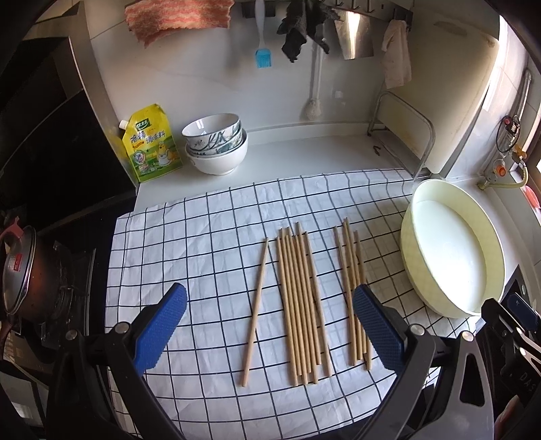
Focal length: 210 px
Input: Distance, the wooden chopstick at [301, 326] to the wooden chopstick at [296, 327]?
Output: 0.008 m.
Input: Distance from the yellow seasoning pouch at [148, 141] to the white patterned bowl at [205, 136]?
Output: 0.196 m.
